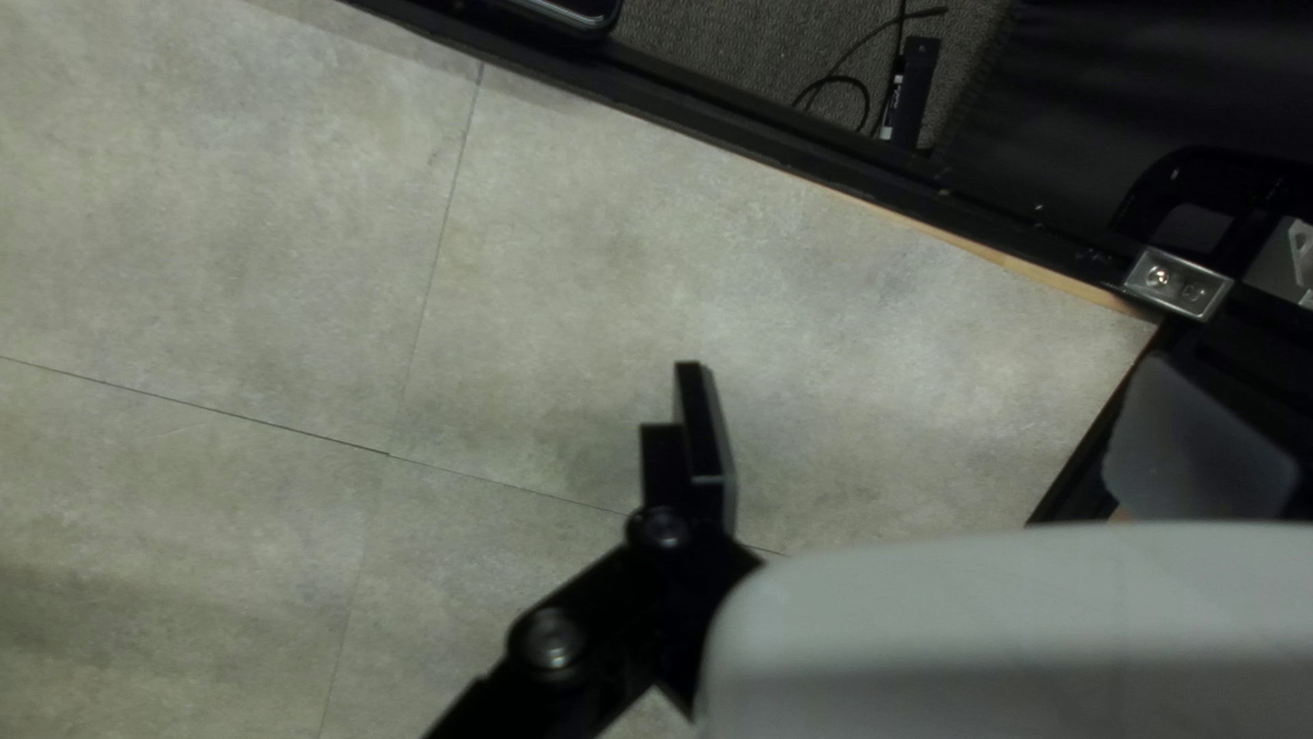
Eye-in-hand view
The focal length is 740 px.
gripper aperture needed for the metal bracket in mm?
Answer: About 21 millimetres.
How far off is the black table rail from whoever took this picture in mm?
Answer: About 277 millimetres.
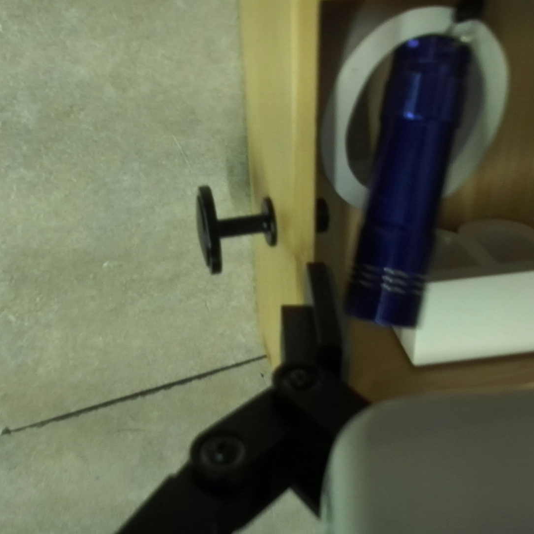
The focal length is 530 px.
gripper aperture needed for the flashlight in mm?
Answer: About 21 millimetres.
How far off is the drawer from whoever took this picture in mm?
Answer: About 142 millimetres.
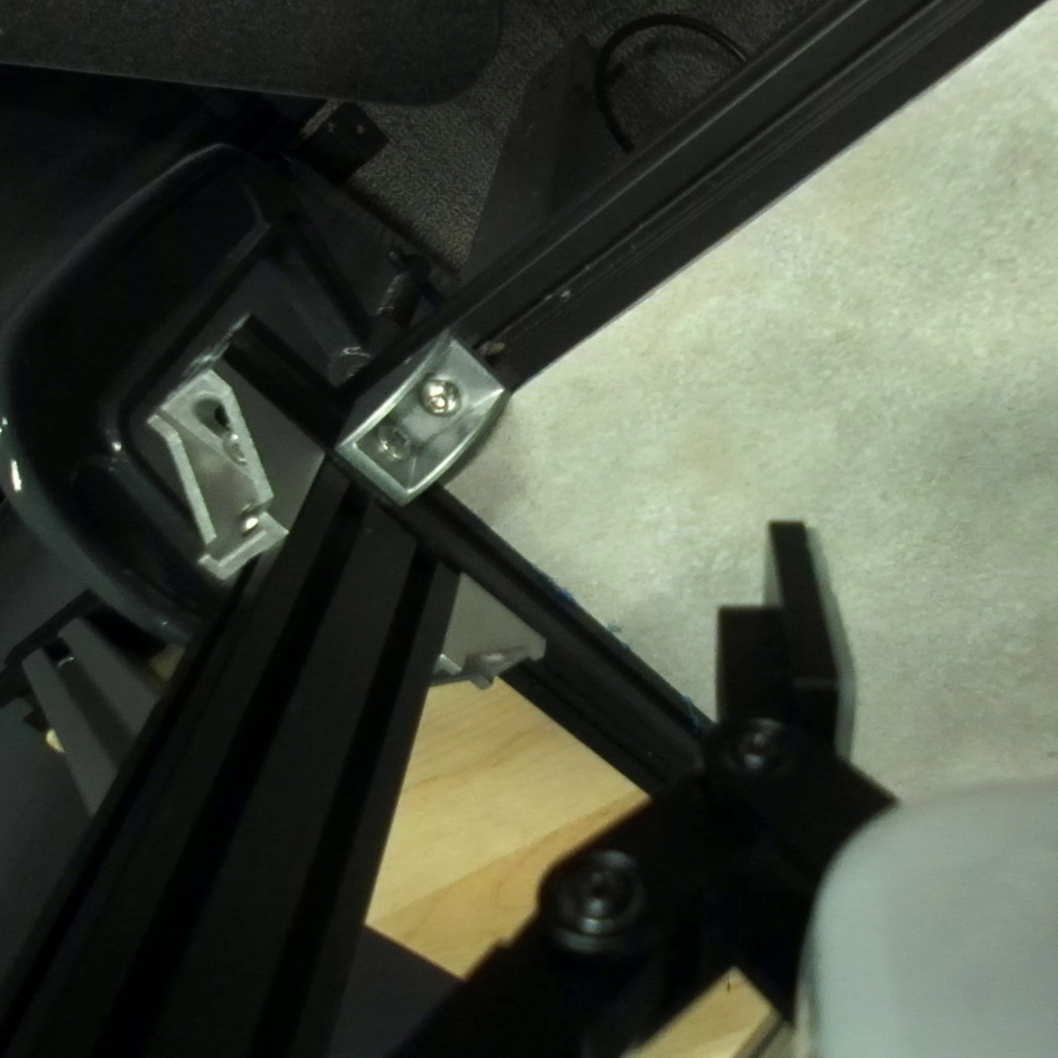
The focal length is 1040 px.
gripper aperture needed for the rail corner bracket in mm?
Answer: About 20 millimetres.
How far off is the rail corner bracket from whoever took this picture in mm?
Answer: About 227 millimetres.
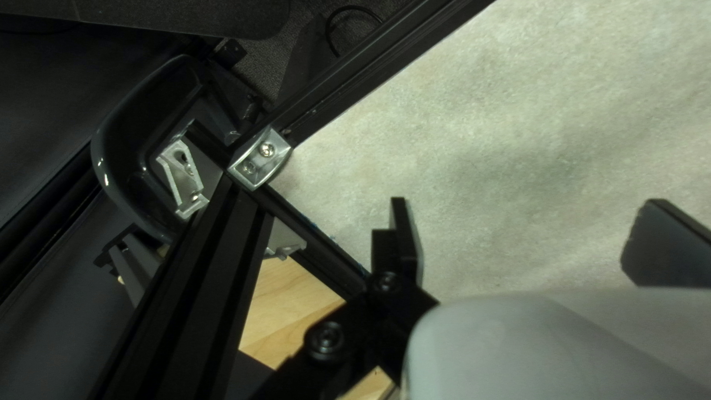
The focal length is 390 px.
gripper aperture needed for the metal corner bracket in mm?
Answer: About 20 millimetres.
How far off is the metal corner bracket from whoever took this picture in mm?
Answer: About 226 millimetres.
